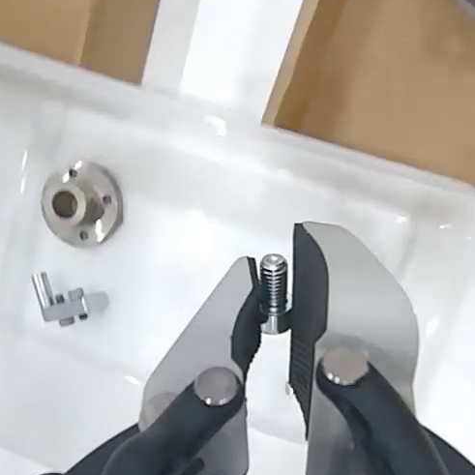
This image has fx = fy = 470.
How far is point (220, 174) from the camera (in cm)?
30.8
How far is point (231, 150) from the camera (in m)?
0.305
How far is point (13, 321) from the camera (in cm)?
33.8
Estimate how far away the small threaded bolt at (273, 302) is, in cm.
11.6
